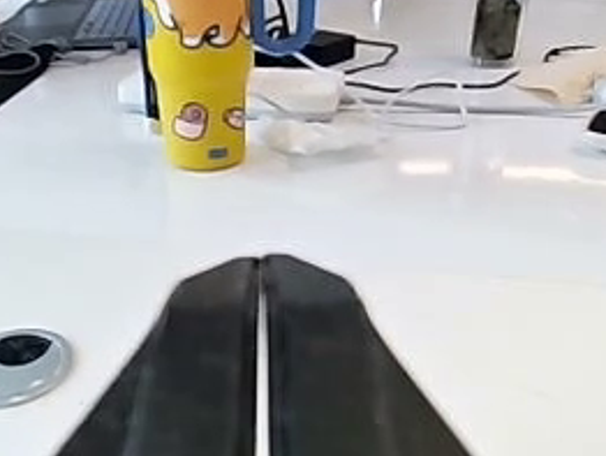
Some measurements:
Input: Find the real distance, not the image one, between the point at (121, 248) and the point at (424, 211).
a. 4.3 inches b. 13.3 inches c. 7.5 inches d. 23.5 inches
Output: c
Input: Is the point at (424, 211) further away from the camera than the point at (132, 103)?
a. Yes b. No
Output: b
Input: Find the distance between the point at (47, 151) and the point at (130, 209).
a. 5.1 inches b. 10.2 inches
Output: a
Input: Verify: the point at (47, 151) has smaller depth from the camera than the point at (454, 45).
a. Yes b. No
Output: a
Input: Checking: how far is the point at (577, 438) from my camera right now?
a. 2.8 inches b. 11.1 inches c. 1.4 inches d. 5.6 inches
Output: b
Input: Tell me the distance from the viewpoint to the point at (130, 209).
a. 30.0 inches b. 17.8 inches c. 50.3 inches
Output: b
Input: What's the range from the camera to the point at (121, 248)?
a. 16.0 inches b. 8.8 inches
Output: a
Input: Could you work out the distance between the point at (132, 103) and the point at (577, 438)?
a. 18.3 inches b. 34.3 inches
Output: a
